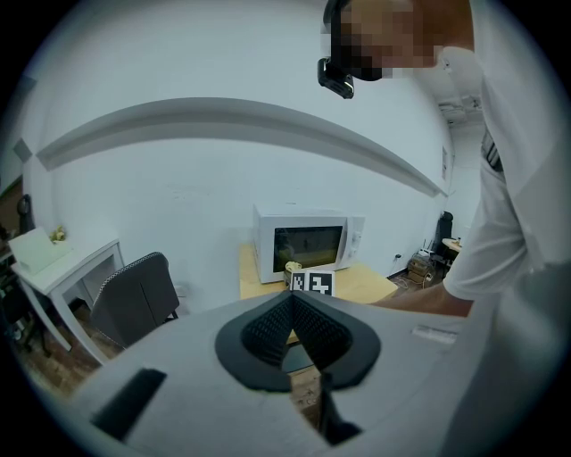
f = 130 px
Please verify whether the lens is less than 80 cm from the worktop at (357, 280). yep
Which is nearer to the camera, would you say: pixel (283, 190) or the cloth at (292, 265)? The cloth at (292, 265), it seems.
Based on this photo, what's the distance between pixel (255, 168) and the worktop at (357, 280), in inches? approx 30.2 in
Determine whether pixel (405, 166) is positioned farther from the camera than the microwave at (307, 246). yep
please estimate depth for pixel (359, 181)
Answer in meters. Looks like 0.983 m.
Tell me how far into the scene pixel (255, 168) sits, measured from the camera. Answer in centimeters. The depth is 71.8 cm.
